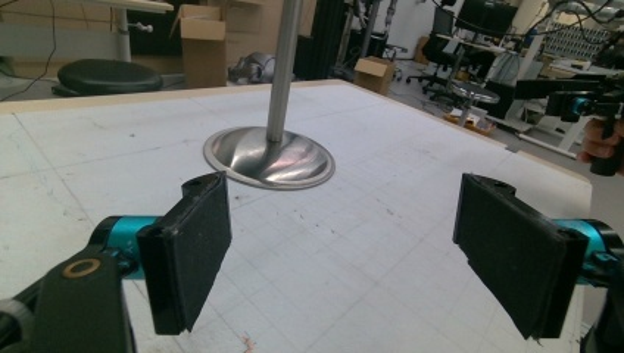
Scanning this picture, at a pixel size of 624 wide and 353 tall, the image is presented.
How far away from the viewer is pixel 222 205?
0.319 ft

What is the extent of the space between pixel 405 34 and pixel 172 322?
427.2 cm

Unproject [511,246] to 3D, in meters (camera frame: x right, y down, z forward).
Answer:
(0.047, 0.017, 0.075)

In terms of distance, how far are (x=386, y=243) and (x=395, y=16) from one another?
157.05 inches

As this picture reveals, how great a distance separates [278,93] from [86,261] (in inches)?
11.19

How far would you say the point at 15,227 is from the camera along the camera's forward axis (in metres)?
0.211

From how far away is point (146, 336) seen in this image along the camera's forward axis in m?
0.167

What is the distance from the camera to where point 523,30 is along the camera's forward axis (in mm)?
3368

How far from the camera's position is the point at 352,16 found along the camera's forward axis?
11.549 feet

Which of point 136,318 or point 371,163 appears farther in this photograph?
point 371,163

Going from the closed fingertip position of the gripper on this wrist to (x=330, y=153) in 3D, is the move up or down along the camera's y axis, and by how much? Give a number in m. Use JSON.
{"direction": "up", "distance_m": 0.036}

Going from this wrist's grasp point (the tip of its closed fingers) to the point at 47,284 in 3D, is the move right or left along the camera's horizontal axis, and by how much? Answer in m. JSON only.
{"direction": "left", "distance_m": 0.056}

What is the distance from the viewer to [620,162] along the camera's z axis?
0.360m

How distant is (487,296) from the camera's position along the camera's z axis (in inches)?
9.53

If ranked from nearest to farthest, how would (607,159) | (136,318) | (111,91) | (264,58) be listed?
1. (136,318)
2. (607,159)
3. (111,91)
4. (264,58)

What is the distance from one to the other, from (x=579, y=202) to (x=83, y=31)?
217.0cm

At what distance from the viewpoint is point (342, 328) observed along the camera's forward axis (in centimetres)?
19.4

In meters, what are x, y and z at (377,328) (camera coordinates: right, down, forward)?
(0.041, 0.095, 0.199)

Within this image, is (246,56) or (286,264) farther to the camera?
(246,56)

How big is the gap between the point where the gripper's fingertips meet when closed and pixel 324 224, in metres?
0.169

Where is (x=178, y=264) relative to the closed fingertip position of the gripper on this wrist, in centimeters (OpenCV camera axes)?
(-3.9, 1.2, -4.4)

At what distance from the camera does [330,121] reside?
51.1 centimetres

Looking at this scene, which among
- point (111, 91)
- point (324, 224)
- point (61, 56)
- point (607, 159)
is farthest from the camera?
point (61, 56)

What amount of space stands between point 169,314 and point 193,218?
0.85 inches

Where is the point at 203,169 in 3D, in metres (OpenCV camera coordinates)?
(-0.107, -0.007, 0.315)

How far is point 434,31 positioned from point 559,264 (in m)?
4.041

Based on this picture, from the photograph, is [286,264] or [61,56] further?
[61,56]
